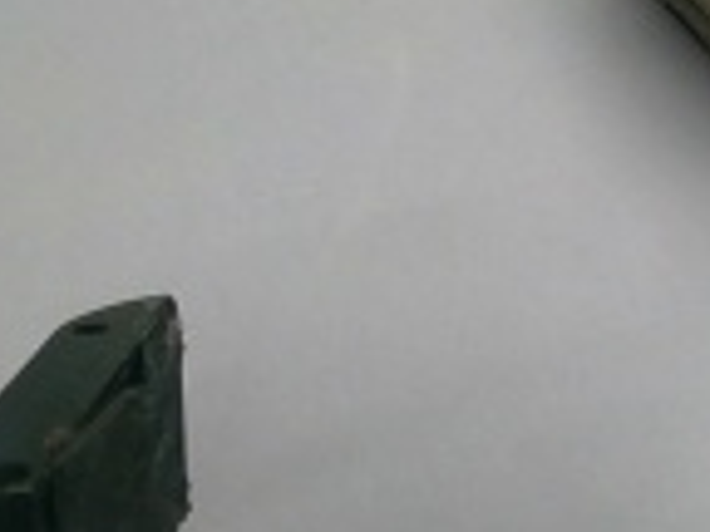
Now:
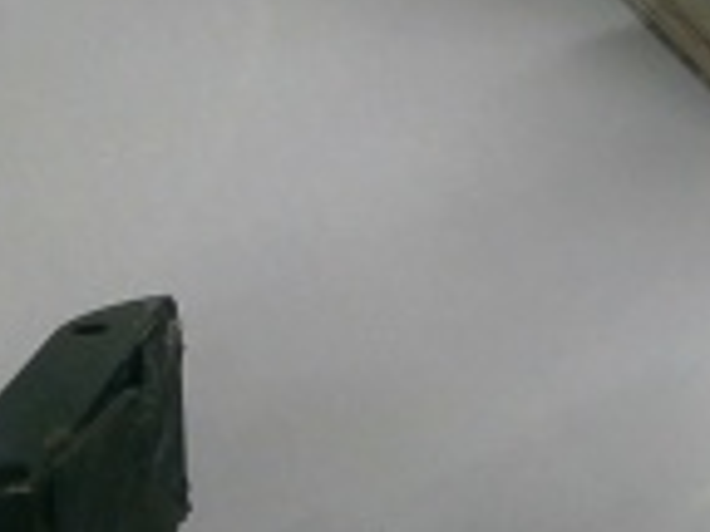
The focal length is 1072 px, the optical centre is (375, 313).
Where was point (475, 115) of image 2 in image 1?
[598, 176]
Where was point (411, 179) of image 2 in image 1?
[541, 232]
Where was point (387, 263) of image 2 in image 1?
[519, 307]
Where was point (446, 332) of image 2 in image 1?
[573, 374]
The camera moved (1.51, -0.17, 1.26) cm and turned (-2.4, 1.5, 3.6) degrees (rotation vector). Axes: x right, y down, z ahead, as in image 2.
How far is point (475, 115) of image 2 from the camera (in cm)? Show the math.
In image 1: (598, 176)
Lens distortion: small
Without the rotation = (598, 176) rotated by (2.4, -1.5, -3.6) degrees = (560, 118)
Shift in x = 560 - 475 = 85 px
Pixels from centre = 560 - 375 = 185 px
Depth = (focal length * move right - pixels from centre * move ahead) / shift = (1072 * 1.51 - 185 * 1.26) / 85 = (1618.72 - 233.1) / 85 = 1385.62 / 85 = 16.3 cm
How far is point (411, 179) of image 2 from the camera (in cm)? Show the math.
In image 1: (541, 232)
Lens distortion: small
Without the rotation = (541, 232) rotated by (2.4, -1.5, -3.6) degrees = (506, 178)
Shift in x = 506 - 411 = 95 px
Pixels from centre = 506 - 375 = 131 px
Depth = (focal length * move right - pixels from centre * move ahead) / shift = (1072 * 1.51 - 131 * 1.26) / 95 = (1618.72 - 165.06) / 95 = 1453.66 / 95 = 15.3 cm
